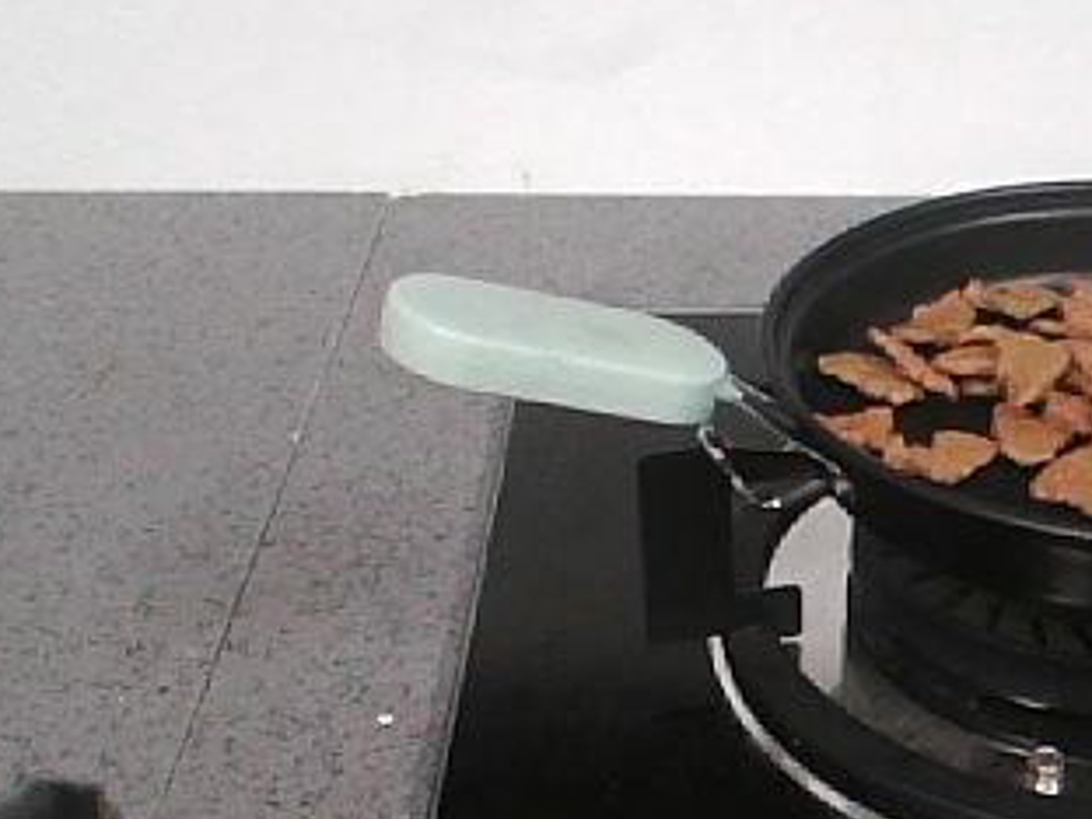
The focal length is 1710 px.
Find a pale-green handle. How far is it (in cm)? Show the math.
Pixel: (460, 330)
Endpoints: (381, 317), (721, 383)
Size in pixels = √((721 − 381)² + (383 − 317)²) = 346 px
True size ≈ 6.3 cm
Distance from the camera = focal length × true size ÷ size in pixels = 1710 × 6.3 ÷ 346 = 31.1 cm
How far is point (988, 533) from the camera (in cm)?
31.1
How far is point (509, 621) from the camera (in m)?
0.425
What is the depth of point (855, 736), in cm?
37.0
